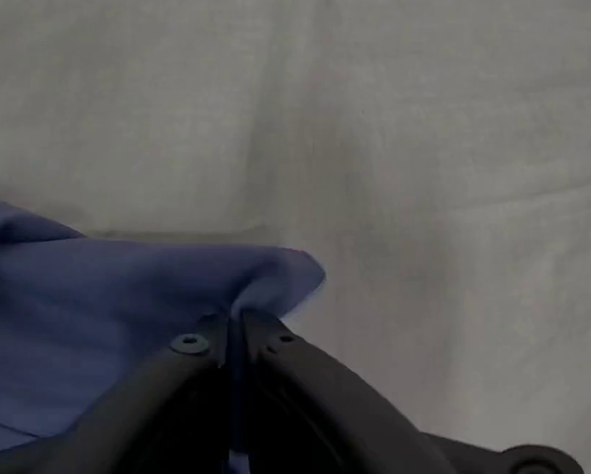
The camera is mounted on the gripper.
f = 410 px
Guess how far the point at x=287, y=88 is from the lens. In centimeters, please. 17.2
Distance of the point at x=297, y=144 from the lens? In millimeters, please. 163
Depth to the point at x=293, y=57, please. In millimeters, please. 179
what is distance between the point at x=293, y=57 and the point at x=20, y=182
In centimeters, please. 13.7
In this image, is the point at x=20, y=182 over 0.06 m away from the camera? yep
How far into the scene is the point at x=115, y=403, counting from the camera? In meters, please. 0.068
